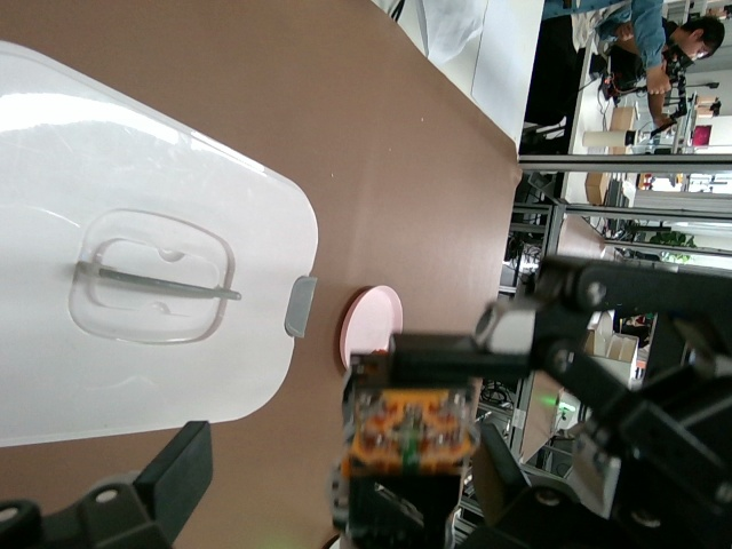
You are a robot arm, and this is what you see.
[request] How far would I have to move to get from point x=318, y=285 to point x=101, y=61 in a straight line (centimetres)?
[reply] 39.7 cm
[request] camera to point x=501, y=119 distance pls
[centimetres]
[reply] 118.2 cm
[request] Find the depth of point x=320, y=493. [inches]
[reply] 31.3 in
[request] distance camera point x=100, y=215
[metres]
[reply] 0.293 m
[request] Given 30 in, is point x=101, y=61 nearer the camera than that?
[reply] Yes
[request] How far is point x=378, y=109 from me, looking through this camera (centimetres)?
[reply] 75.1 cm
